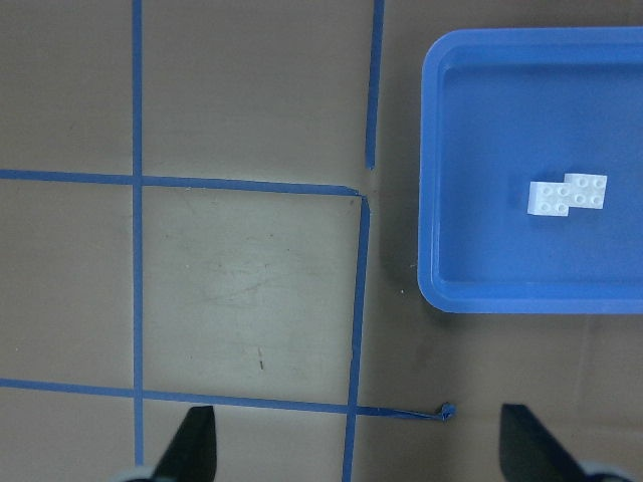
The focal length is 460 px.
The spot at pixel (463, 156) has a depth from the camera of 0.47 m.
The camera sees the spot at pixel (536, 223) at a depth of 0.47 m.
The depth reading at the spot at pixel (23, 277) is 0.52 m.
